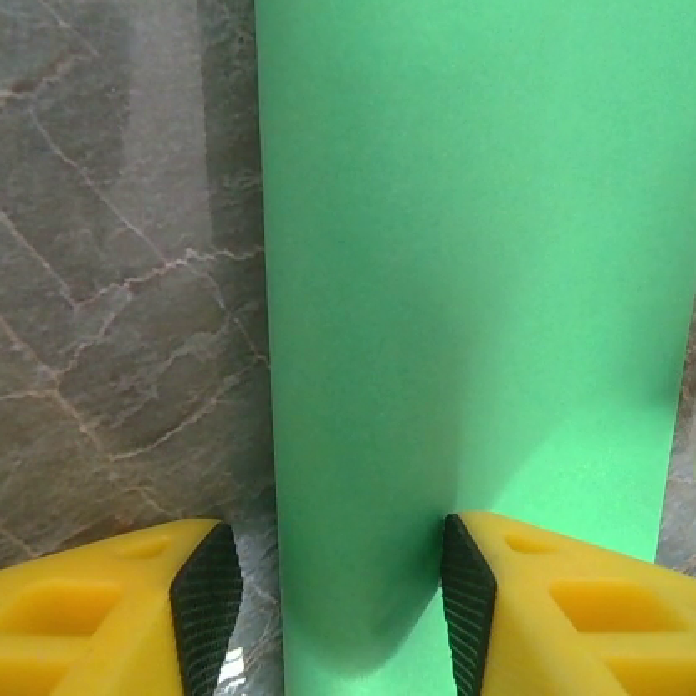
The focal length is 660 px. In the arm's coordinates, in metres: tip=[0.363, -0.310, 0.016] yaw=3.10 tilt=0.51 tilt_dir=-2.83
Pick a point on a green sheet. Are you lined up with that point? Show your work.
Green sheet: pixel (492, 67)
Going straight down, the gripper lands at: (331, 539)
Offset right in the image ≈ 0.023 m
Offset up in the image ≈ 0.064 m
Image right, in the arm's axes = (cos(yaw), sin(yaw)) = (cos(3.10), sin(3.10)) = (-0.999, 0.042)
Image up, in the arm's axes = (-sin(yaw), cos(yaw)) = (-0.042, -0.999)
Move = offset right * image right + offset up * image up = 0.023 * (-0.999, 0.042) + 0.064 * (-0.042, -0.999) = (-0.026, -0.063) m
Goal = tip + move = (0.363, -0.310) + (-0.026, -0.063) = (0.337, -0.373) m
Distance to move = sqrt((-0.026)^2 + (-0.063)^2) = 0.068 m
Lined up (within 0.02 m)? 0.068 >= 0.02, so no
